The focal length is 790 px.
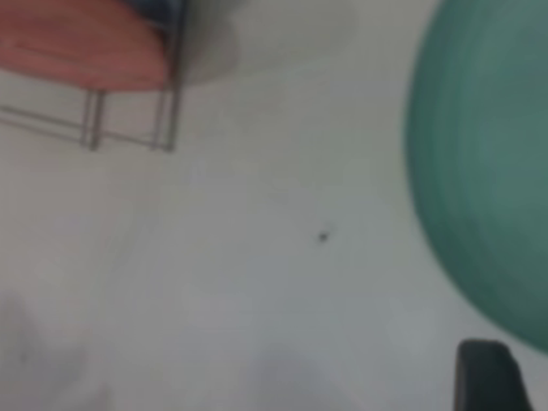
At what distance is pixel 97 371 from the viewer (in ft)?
1.69

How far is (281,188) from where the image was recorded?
42.1 centimetres

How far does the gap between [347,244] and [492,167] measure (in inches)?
3.38

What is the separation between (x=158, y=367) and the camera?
47.3 cm

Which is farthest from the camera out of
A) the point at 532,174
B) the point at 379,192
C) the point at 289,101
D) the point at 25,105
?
the point at 25,105

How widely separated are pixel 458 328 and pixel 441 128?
86 mm

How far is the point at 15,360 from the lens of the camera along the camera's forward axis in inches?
23.27

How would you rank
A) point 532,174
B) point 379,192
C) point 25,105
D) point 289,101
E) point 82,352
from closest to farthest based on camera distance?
1. point 532,174
2. point 379,192
3. point 289,101
4. point 82,352
5. point 25,105

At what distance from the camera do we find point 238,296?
0.43 meters

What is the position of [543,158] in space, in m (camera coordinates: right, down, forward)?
(0.108, -0.019, 0.313)

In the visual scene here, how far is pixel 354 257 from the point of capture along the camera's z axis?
379 millimetres

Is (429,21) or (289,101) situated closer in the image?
(429,21)

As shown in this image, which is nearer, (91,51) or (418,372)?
(418,372)

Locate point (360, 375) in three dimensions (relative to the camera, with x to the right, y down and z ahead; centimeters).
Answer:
(4.0, 7.8, 36.5)

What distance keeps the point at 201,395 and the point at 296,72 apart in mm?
185

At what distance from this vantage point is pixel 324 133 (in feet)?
1.33

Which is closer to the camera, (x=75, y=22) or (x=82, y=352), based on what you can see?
(x=75, y=22)

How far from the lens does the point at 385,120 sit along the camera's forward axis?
37.8 cm

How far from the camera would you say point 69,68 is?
49.7 cm

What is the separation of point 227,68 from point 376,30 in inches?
4.34

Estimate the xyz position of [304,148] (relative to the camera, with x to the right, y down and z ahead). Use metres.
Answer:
(0.016, -0.030, 0.414)

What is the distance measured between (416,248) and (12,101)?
0.42 m

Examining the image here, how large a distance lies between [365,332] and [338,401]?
0.04 meters
